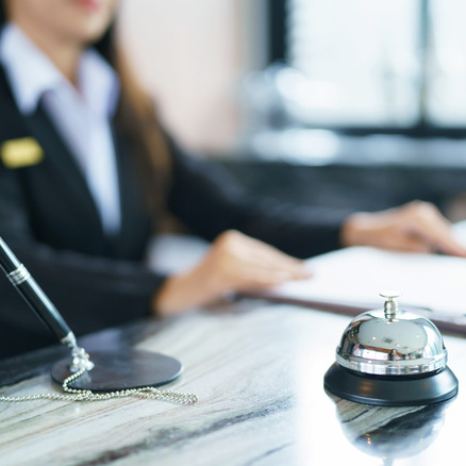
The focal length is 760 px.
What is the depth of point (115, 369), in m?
0.653
